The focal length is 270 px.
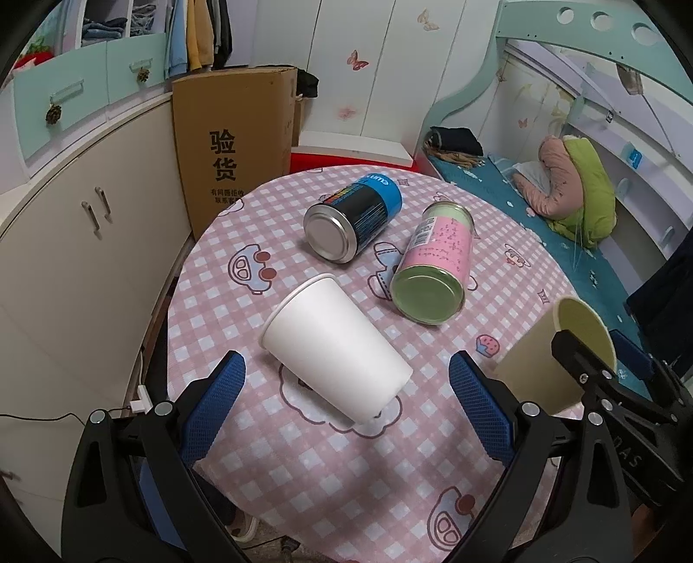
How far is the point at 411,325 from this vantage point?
0.788 ft

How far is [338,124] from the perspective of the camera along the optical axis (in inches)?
56.51

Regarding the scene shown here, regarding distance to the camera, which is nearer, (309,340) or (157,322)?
(309,340)

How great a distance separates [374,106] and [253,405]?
5.445 feet

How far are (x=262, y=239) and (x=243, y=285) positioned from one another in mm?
69

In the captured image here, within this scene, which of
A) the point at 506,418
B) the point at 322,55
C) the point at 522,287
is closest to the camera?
the point at 506,418

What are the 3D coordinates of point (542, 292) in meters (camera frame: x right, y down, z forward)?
(0.279, 0.019, 0.308)

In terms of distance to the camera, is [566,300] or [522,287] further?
[522,287]

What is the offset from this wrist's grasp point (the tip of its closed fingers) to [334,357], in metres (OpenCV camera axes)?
(-0.008, 0.010, 0.019)

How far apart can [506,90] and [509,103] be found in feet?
0.324

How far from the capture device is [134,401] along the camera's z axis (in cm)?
60.3

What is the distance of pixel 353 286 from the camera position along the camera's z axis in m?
0.262

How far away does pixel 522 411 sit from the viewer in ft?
0.207

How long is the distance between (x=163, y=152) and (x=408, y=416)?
108.5 cm

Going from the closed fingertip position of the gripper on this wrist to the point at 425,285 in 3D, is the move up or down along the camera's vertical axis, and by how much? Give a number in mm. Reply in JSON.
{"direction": "up", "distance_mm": 30}

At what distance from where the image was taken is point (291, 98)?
0.898 metres

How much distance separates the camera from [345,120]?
4.656 ft

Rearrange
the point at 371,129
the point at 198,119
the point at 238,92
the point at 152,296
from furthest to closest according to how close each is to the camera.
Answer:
the point at 371,129
the point at 152,296
the point at 198,119
the point at 238,92

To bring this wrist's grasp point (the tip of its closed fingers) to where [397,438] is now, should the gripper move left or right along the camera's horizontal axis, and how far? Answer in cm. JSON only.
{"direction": "right", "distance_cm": 3.7}

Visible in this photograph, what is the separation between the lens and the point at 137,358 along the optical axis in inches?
28.38

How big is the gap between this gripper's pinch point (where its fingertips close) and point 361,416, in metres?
0.053

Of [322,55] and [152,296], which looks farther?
[322,55]

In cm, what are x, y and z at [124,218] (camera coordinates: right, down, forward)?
(-69.7, -19.0, 59.6)

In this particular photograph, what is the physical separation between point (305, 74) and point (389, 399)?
1452 mm

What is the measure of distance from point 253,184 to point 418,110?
113.1 centimetres

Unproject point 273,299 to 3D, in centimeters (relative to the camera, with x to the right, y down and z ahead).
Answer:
(-6.8, 1.8, 23.5)

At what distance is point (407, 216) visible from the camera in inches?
14.37
